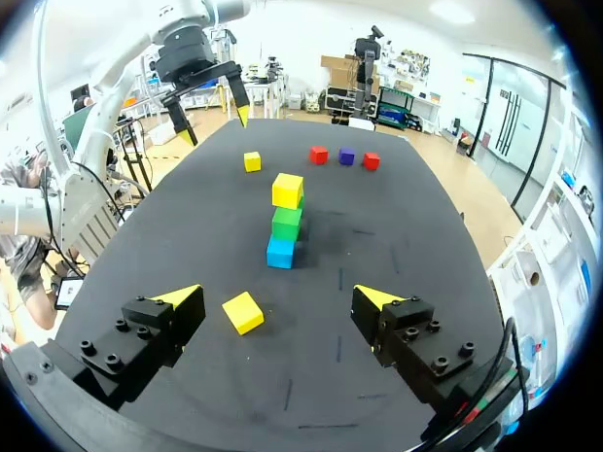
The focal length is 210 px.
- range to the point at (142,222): 11.2 inches
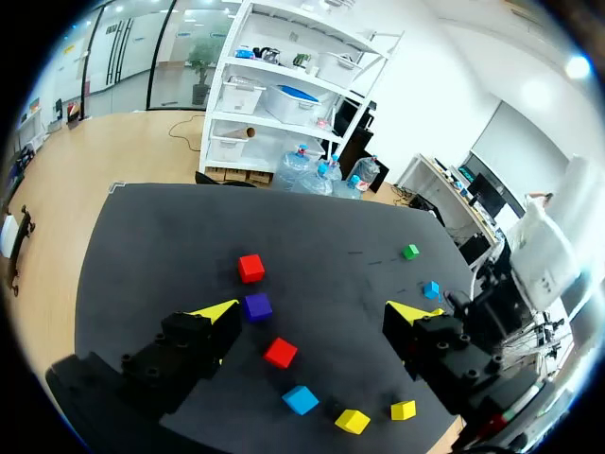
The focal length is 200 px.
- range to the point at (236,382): 7.2 inches
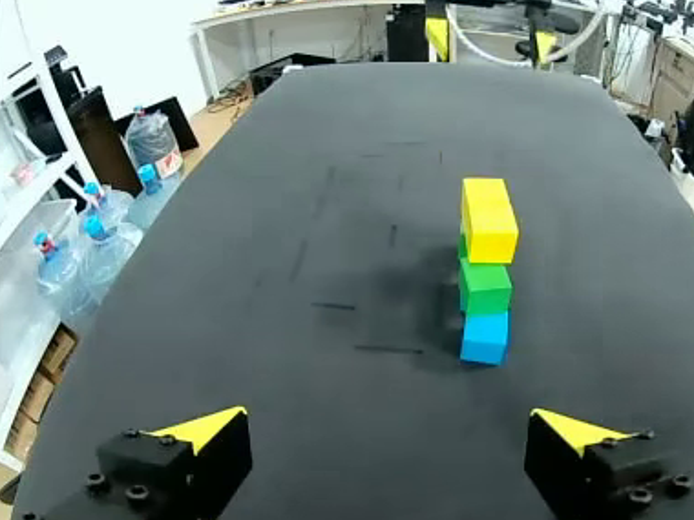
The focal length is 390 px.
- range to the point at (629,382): 8.8 inches
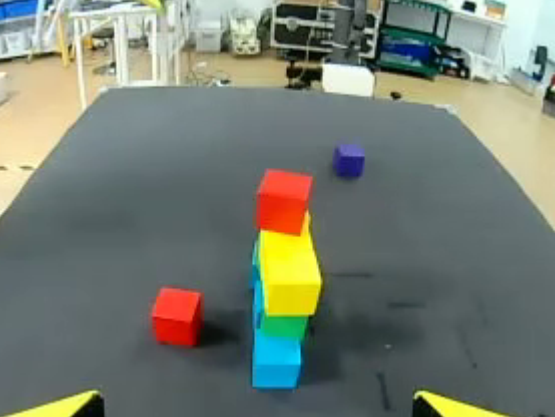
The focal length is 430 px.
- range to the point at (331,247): 16.1 inches
